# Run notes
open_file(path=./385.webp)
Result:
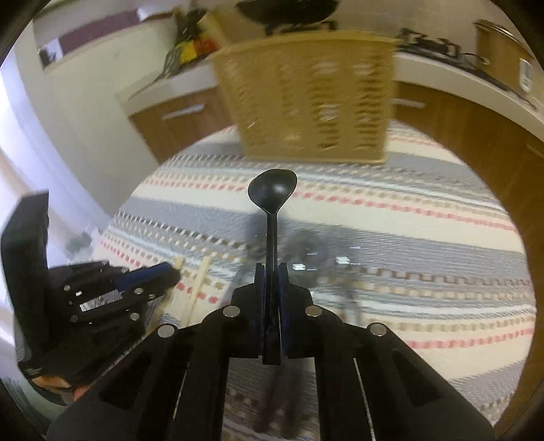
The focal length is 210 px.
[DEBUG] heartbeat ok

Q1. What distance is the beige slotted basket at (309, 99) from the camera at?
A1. Roughly 17.6 cm

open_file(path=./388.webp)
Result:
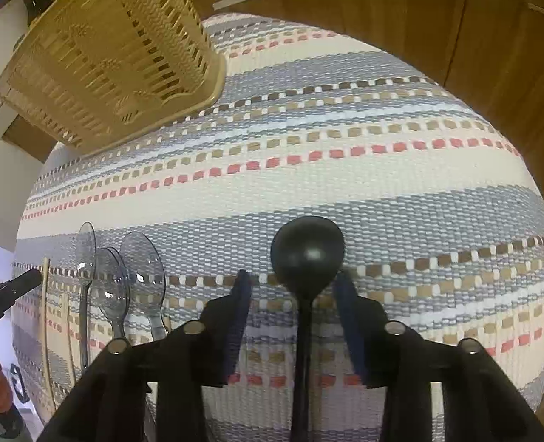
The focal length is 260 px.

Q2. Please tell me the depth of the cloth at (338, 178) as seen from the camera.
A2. Roughly 14.4 cm

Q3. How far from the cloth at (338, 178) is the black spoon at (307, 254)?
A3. Roughly 5.2 cm

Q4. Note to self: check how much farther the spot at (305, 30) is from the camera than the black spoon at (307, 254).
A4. Roughly 7.5 cm

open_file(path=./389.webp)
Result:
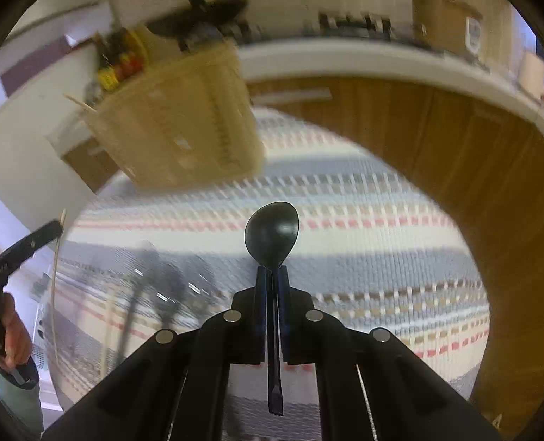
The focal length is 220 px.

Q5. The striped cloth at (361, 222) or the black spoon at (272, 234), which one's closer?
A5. The black spoon

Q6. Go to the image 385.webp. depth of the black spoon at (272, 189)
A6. Roughly 15.0 cm

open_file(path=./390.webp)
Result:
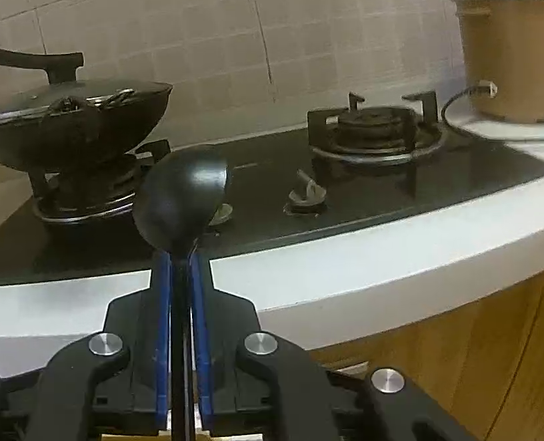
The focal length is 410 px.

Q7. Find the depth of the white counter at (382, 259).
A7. Roughly 33.7 cm

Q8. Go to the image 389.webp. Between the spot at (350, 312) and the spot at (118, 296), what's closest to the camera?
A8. The spot at (350, 312)

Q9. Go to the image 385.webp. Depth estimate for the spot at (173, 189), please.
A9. Roughly 27.4 cm

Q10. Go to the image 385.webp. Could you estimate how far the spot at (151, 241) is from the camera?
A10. Roughly 22.6 cm

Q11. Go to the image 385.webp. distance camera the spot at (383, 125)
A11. Roughly 17.7 cm

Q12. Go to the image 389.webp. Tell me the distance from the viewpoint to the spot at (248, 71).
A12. Roughly 30.0 cm

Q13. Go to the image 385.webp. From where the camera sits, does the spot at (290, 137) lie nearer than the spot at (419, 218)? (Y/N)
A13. N

